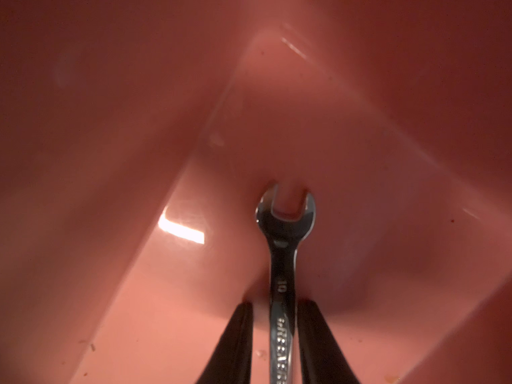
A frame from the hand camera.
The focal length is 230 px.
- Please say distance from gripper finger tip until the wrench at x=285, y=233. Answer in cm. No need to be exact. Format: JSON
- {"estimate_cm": 4}
